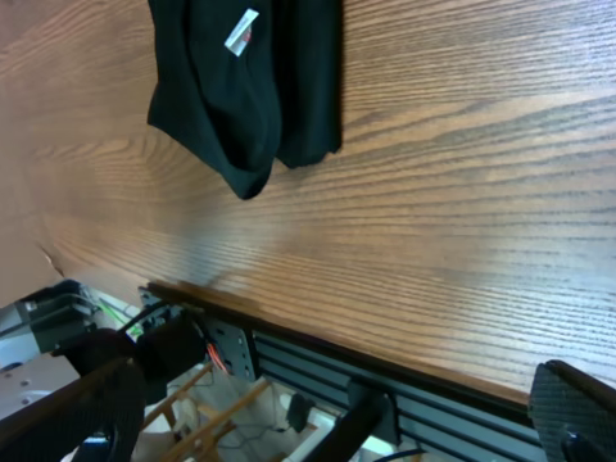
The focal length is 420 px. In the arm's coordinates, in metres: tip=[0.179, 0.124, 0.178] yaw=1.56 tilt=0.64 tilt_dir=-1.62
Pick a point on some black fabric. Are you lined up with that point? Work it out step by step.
Black fabric: pixel (248, 107)
Going straight down, the gripper lands at: (539, 185)
Offset right in the image ≈ -0.226 m
Offset up in the image ≈ 0.026 m
Image right, in the arm's axes = (cos(yaw), sin(yaw)) = (cos(1.56), sin(1.56)) = (0.011, 1.000)
Image up, in the arm's axes = (-sin(yaw), cos(yaw)) = (-1.000, 0.011)
Move = offset right * image right + offset up * image up = -0.226 * (0.011, 1.000) + 0.026 * (-1.000, 0.011) = (-0.028, -0.226) m
Goal = tip + move = (0.179, 0.124) + (-0.028, -0.226) = (0.151, -0.102) m
Length of the move = sqrt((-0.028)^2 + (-0.226)^2) = 0.228 m
Lined up (within 0.02 m)? 0.228 >= 0.02, so no
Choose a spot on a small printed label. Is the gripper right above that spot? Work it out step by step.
Small printed label: pixel (236, 40)
Going straight down, the gripper lands at: (539, 185)
Offset right in the image ≈ -0.233 m
Offset up in the image ≈ 0.076 m
Image right, in the arm's axes = (cos(yaw), sin(yaw)) = (cos(1.56), sin(1.56)) = (0.011, 1.000)
Image up, in the arm's axes = (-sin(yaw), cos(yaw)) = (-1.000, 0.011)
Move = offset right * image right + offset up * image up = -0.233 * (0.011, 1.000) + 0.076 * (-1.000, 0.011) = (-0.079, -0.232) m
Goal = tip + move = (0.179, 0.124) + (-0.079, -0.232) = (0.100, -0.108) m
Length of the move = sqrt((-0.079)^2 + (-0.232)^2) = 0.245 m
Lined up (within 0.02 m)? 0.245 >= 0.02, so no
